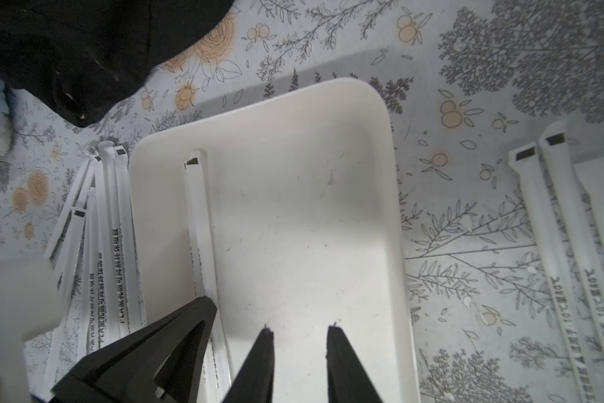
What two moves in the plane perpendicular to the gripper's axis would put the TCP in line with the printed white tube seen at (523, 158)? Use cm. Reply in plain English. To line the gripper up with the printed white tube seen at (523, 158) in its own frame, it should move 12.9 cm to the right and 5.1 cm up.
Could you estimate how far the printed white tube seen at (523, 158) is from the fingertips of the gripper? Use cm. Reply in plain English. About 15.7 cm from the printed white tube seen at (523, 158).
